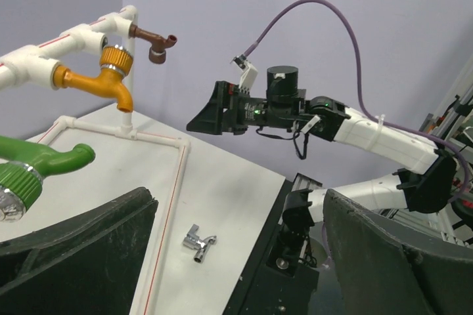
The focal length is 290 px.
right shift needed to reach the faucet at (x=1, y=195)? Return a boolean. false
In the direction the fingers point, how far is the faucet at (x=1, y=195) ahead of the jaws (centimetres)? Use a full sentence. The fingertips would draw even with the faucet at (x=1, y=195) after a forward move of 2.1 cm.
